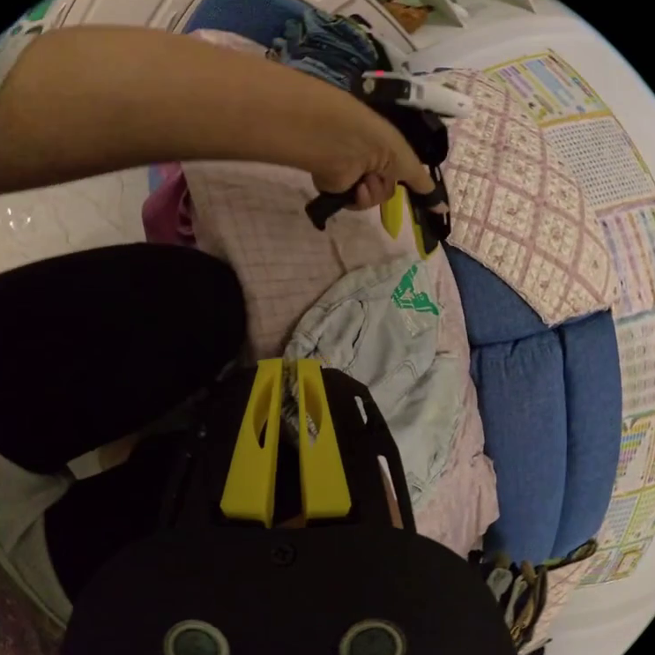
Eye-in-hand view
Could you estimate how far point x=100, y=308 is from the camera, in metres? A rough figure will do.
The depth is 0.25 m.
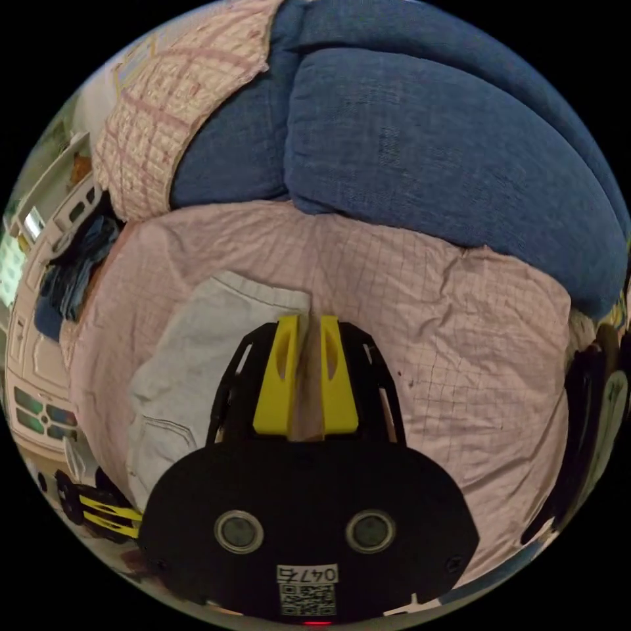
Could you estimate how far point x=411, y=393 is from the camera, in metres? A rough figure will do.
The depth is 0.22 m.
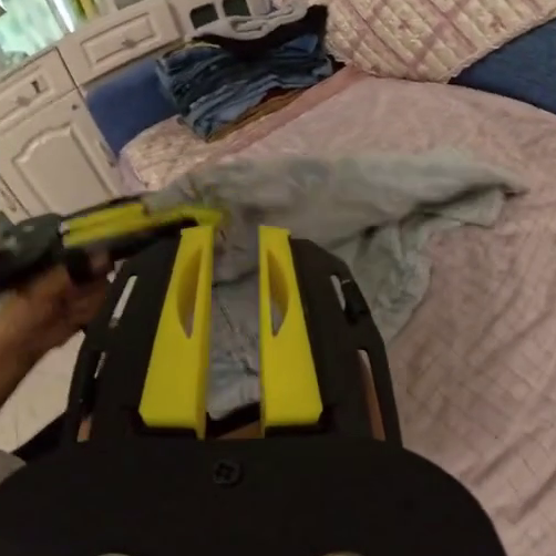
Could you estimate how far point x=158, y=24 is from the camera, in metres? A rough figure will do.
The depth is 1.41 m.
